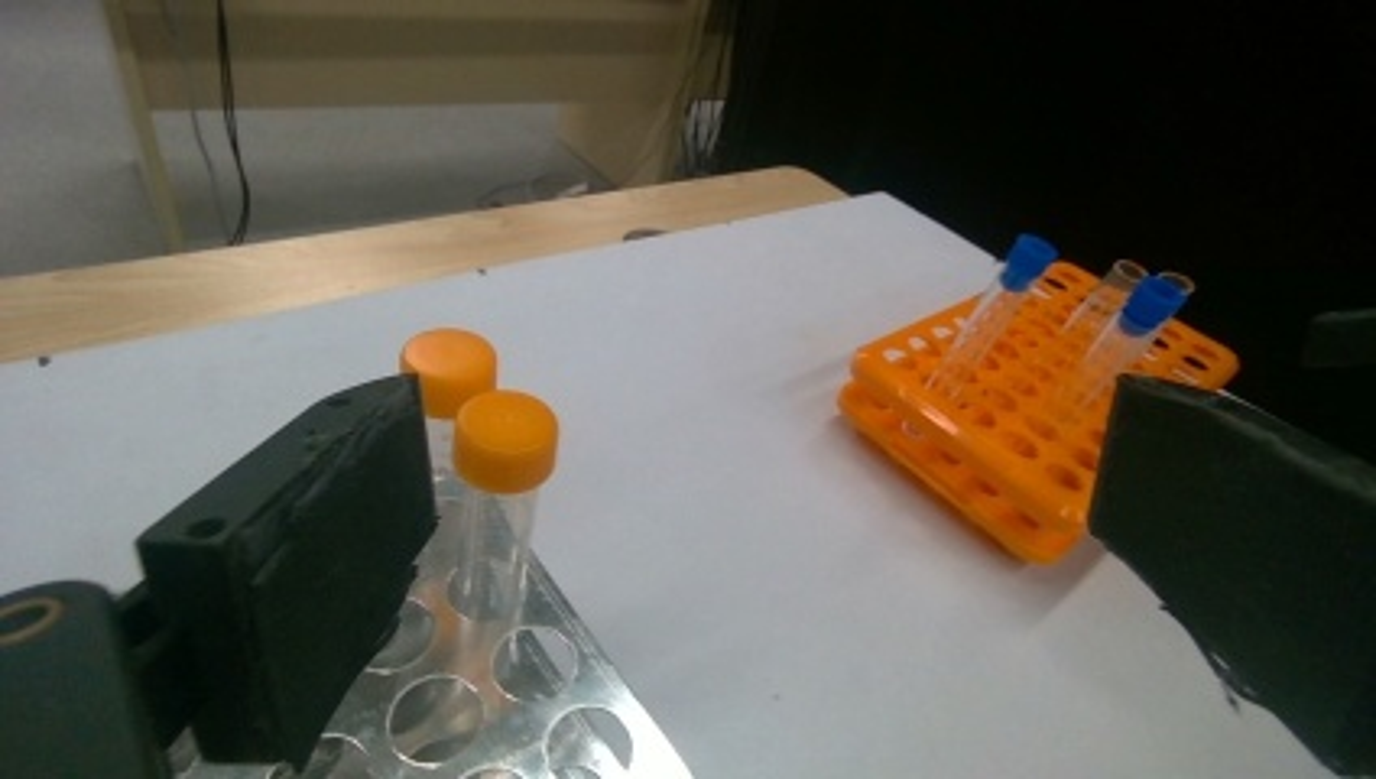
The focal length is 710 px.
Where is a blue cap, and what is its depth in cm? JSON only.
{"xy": [1033, 251], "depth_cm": 28.1}
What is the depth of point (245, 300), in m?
0.379
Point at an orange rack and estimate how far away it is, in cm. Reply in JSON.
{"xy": [1004, 462], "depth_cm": 29.6}
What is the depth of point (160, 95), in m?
1.209
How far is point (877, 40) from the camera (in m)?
1.307
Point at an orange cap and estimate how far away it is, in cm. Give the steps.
Position in the image: (507, 423)
Opposite edges: (455, 441), (556, 441)
Apparent size = 556 - 455 = 101 px
True size ≈ 1.9 cm
Distance from the camera = focal length · true size / apparent size = 710 · 1.9 / 101 = 13.4 cm
